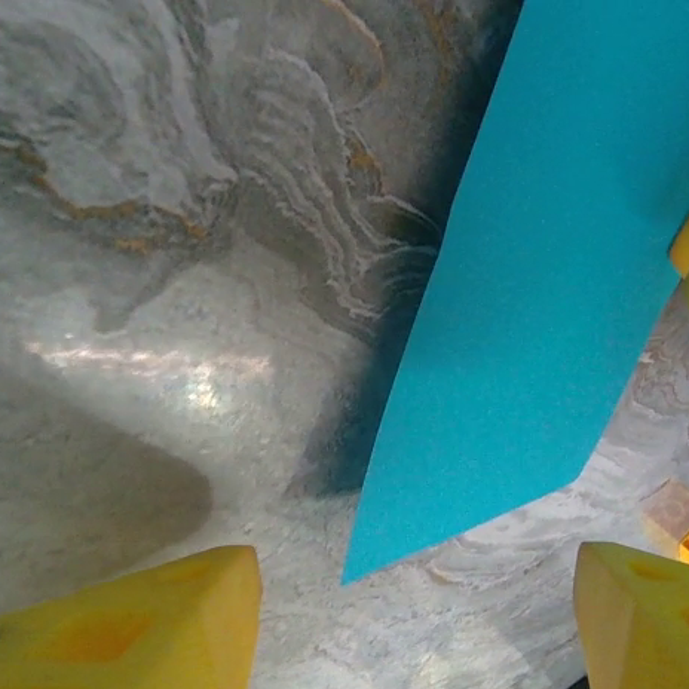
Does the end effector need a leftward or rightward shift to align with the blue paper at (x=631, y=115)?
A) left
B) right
B)
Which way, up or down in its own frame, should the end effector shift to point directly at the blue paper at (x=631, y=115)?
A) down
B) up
B)
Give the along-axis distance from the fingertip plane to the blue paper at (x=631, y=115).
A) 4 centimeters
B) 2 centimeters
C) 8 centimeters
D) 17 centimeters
A)
